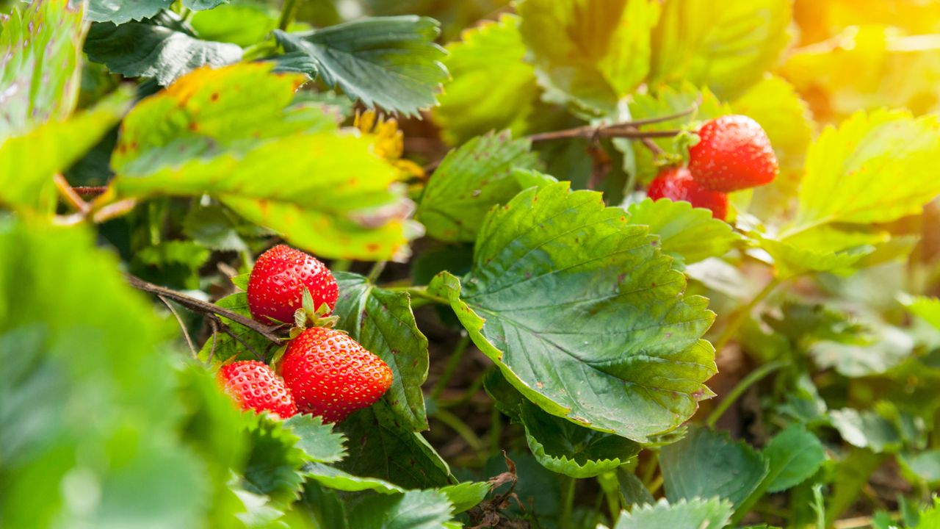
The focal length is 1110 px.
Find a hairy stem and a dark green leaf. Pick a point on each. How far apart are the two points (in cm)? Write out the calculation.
Hairy stem: pixel (203, 308), depth ≈ 29.2 cm
Dark green leaf: pixel (586, 312), depth ≈ 32.7 cm
Offset across the image ≈ 10.4 cm
Depth offset = 32.7 - 29.2 = 3.5 cm
Total distance = √(offset across the image² + depth offset²) = √(10.4² + 3.5²) = 11.0 cm
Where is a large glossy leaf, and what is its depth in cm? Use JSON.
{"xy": [258, 146], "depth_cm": 22.8}
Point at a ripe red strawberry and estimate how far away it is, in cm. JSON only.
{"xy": [333, 374], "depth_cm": 28.6}
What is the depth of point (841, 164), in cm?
38.5
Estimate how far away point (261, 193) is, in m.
0.231
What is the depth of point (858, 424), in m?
0.422
